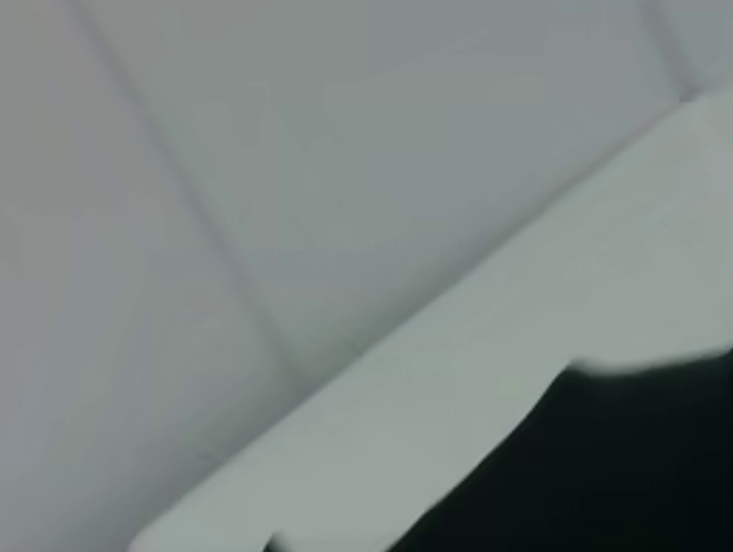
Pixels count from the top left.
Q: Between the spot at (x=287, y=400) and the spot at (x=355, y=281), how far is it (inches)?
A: roughly 4 in
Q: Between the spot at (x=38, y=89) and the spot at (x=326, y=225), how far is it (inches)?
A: roughly 8 in
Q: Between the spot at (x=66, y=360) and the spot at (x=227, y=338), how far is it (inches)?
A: roughly 4 in
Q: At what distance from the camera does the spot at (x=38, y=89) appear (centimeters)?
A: About 98 cm from the camera.
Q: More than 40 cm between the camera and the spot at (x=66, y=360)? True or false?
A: True
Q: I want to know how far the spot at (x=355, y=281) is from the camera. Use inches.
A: Roughly 43 in.
